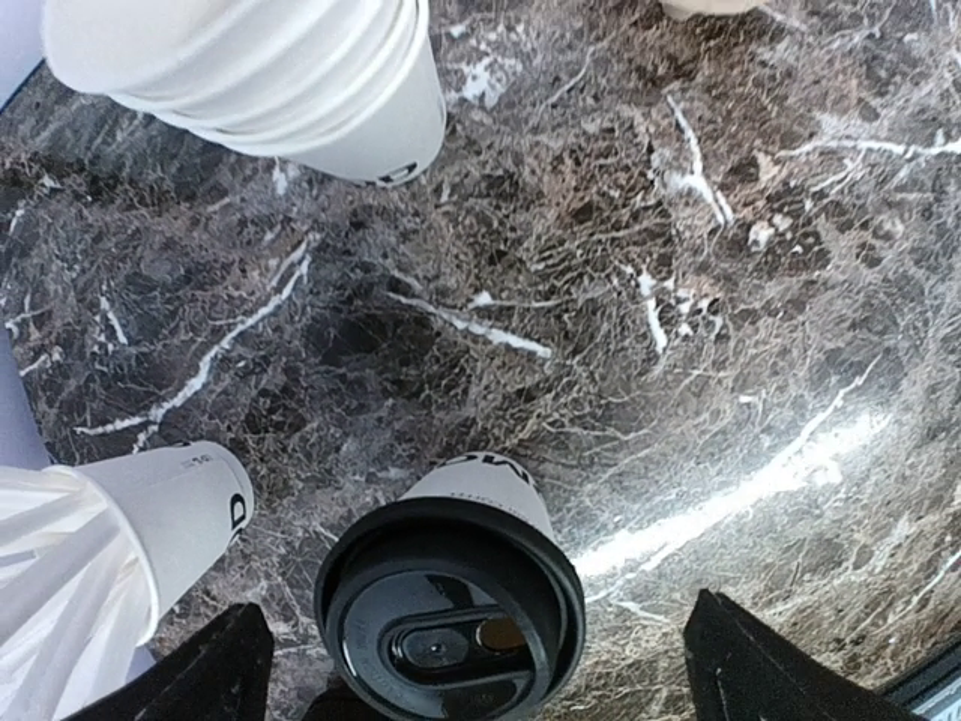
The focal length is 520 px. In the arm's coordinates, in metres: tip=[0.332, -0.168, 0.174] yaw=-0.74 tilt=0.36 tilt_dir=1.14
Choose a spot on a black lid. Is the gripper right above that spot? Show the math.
Black lid: pixel (448, 604)
Where the gripper would land: (498, 541)
Offset right in the image ≈ -0.013 m
Offset up in the image ≈ -0.016 m
Image right, in the arm's axes = (cos(yaw), sin(yaw)) = (cos(-0.74), sin(-0.74)) = (0.738, -0.674)
Image up, in the arm's axes = (-sin(yaw), cos(yaw)) = (0.674, 0.738)
Move = offset right × image right + offset up × image up = -0.013 × (0.738, -0.674) + (-0.016) × (0.674, 0.738) = (-0.020, -0.003) m
Target = tip + move = (0.332, -0.168) + (-0.020, -0.003) = (0.312, -0.171) m
Distance to move = √((-0.020)² + (-0.003)²) = 0.02022 m
Lined up (within 0.02 m)? 0.02022 ≥ 0.02, so no
